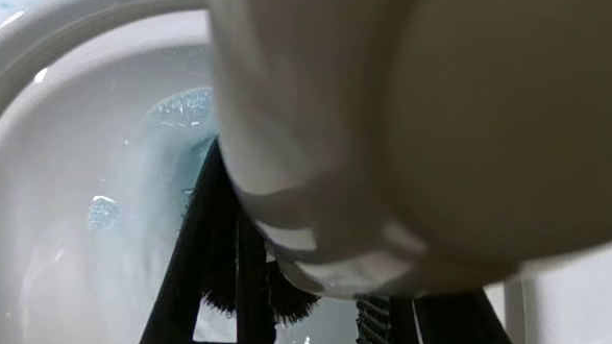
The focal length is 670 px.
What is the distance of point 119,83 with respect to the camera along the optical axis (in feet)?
1.155

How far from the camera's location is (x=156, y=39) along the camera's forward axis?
1.080 feet

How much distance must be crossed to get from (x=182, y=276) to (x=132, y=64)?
0.268 meters

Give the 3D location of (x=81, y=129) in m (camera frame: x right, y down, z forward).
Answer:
(-0.126, -0.024, 0.362)

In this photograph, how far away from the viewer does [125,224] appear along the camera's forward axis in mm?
414

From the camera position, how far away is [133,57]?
336mm

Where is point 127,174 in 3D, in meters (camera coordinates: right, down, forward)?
(-0.113, 0.001, 0.408)

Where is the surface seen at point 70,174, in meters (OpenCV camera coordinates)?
(-0.137, 0.001, 0.374)

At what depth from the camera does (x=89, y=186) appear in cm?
38.8

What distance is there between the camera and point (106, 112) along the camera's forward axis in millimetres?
367

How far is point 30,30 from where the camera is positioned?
0.877 ft

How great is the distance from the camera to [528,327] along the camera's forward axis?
0.960 feet

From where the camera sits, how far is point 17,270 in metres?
0.364
